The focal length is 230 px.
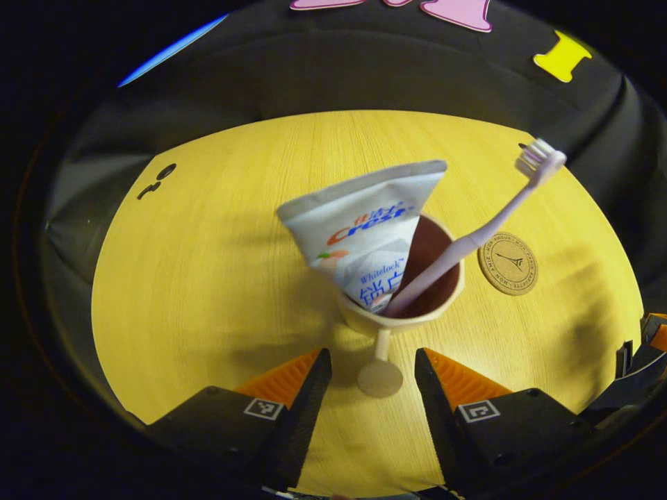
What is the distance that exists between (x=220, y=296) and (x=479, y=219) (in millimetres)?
331

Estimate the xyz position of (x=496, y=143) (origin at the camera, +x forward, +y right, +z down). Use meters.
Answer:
(0.351, 0.352, -0.288)

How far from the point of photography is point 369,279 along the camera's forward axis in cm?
9.6

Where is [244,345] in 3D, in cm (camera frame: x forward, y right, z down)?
(18.8, -9.1, 10.2)

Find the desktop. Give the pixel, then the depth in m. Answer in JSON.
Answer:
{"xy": [210, 278], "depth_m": 0.227}

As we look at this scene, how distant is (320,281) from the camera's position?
0.217 m

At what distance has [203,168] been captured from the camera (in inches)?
13.28

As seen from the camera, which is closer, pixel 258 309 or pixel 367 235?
pixel 367 235

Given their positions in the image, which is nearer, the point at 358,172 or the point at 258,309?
the point at 258,309

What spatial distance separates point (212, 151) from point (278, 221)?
28.5cm

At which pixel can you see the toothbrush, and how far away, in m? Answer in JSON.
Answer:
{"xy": [465, 247], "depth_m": 0.101}

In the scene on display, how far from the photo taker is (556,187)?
281mm

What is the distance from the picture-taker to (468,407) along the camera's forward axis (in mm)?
54

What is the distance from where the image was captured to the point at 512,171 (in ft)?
0.986

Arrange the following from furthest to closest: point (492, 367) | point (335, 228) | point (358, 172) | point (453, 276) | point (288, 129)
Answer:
1. point (288, 129)
2. point (358, 172)
3. point (492, 367)
4. point (453, 276)
5. point (335, 228)

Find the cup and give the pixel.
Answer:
(399, 305)

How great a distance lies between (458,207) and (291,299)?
240 millimetres

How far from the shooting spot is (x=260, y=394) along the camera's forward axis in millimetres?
83

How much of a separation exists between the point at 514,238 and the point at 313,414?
31.3cm

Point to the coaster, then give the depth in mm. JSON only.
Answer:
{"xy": [508, 263], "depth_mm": 207}

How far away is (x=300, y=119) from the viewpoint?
1.307 feet

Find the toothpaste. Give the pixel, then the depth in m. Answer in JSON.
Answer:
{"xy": [367, 232], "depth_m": 0.077}
